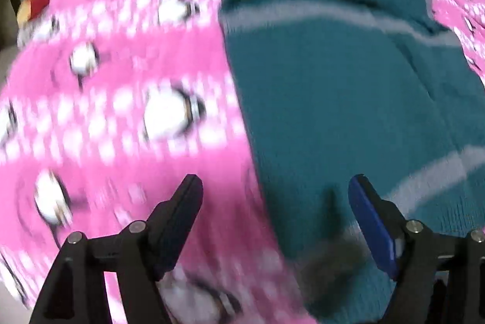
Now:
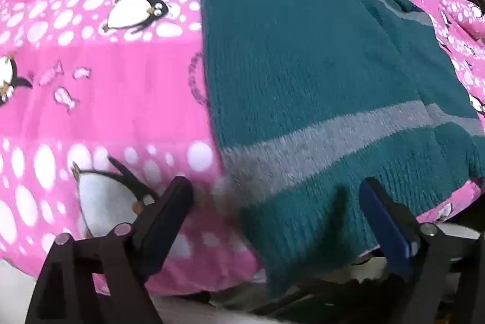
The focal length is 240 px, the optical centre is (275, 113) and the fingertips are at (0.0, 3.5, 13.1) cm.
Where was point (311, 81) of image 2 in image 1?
[353, 165]
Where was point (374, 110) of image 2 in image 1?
[412, 175]
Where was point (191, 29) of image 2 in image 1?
[234, 132]
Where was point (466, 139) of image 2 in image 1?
out of view
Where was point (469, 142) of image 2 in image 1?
out of view
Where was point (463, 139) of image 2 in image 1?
out of view
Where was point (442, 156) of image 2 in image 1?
[474, 201]
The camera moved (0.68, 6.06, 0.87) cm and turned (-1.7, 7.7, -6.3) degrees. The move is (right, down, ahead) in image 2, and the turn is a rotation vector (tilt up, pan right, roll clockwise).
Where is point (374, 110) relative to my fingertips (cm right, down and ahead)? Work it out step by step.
In image 1: (412, 175)
Lens distortion: too large to triangulate
Depth ≈ 16.8 cm
Right of the camera ≈ 7.4 cm
Down from the camera ≈ -0.2 cm
Offset = (right, down, depth) - fingertips = (7.4, -0.2, 16.8) - (0.0, 3.5, 13.1) = (7.4, -3.7, 3.7) cm
If I closed now, would that point be between the fingertips? no
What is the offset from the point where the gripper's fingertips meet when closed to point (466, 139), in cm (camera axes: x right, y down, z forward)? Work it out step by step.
In image 1: out of view, so can't triangulate
Depth ≈ 20.2 cm
Right of the camera ≈ 21.1 cm
Down from the camera ≈ 2.9 cm
Offset = (right, down, depth) - fingertips = (21.1, 2.9, 20.2) - (0.0, 3.5, 13.1) = (21.1, -0.6, 7.1) cm
If I closed now, would that point be between the fingertips? no
